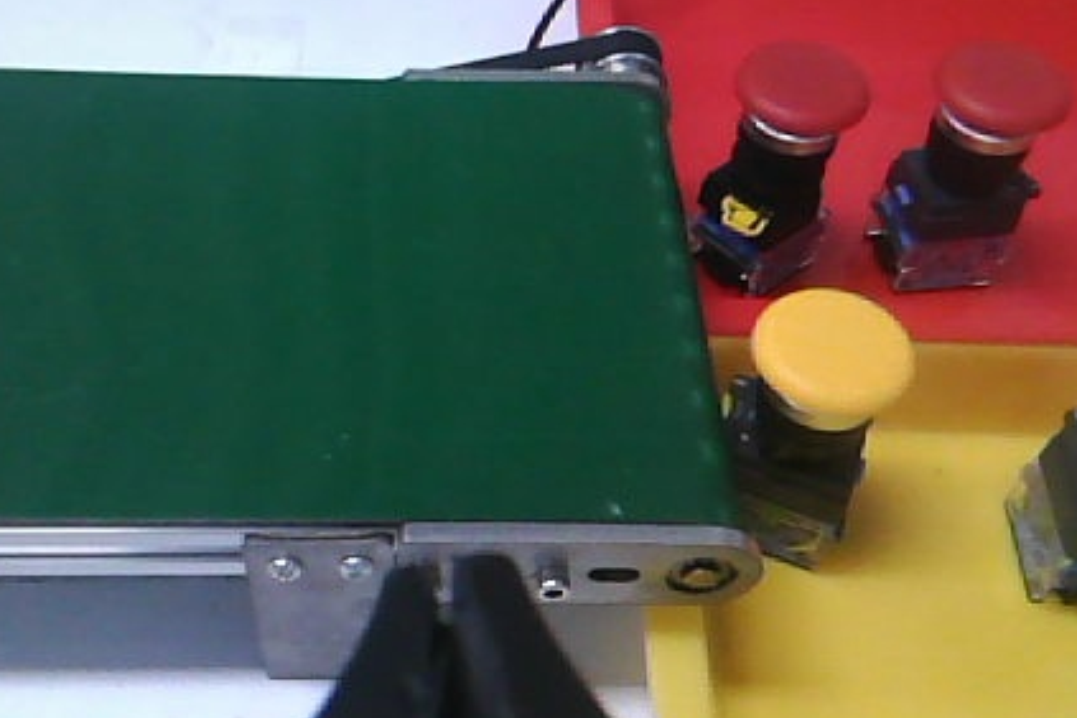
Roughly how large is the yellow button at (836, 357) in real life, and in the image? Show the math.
True span ≈ 3.5 cm
Endpoints: (785, 296), (880, 409)
Span in pixels = √((880 − 785)² + (409 − 296)²) = 148 px
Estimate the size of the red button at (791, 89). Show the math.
True span ≈ 3.6 cm
Endpoints: (737, 89), (866, 89)
Span in pixels = 866 − 737 = 129 px
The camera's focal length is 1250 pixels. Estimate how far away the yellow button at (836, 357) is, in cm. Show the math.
Distance from the camera = focal length × true span / span in pixels = 1250 × 3.5 / 148 = 29.6 cm
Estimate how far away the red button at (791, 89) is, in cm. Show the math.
Distance from the camera = focal length × true span / span in pixels = 1250 × 3.6 / 129 = 34.9 cm
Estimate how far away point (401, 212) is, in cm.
33.2
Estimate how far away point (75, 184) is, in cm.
33.4
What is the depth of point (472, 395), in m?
0.29
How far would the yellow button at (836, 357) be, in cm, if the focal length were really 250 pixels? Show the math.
Distance from the camera = focal length × true span / span in pixels = 250 × 3.5 / 148 = 5.9 cm
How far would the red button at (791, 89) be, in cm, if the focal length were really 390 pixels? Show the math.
Distance from the camera = focal length × true span / span in pixels = 390 × 3.6 / 129 = 10.9 cm
